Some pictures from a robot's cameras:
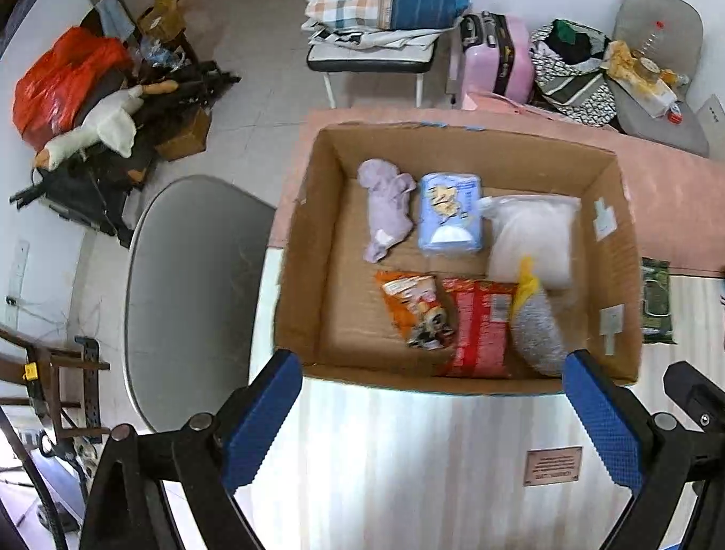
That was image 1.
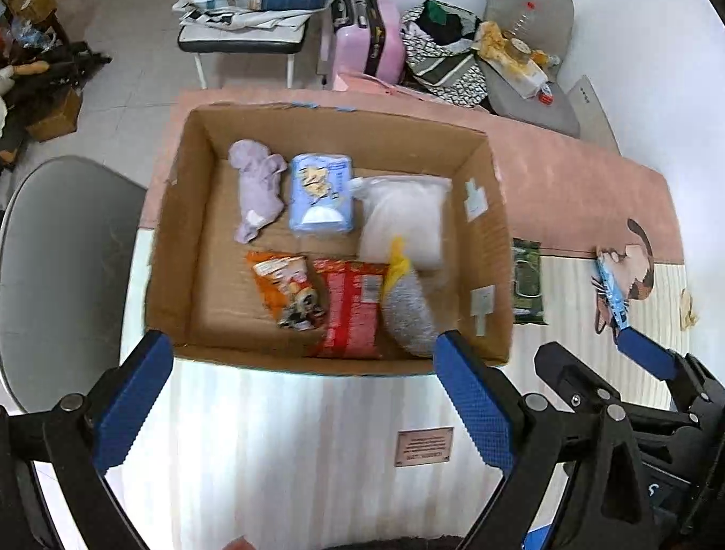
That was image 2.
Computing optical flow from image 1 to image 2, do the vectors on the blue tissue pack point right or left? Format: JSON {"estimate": "left"}
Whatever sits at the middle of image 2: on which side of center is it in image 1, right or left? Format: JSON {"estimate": "right"}
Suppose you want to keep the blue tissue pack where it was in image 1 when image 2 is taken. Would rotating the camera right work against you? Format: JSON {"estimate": "yes"}
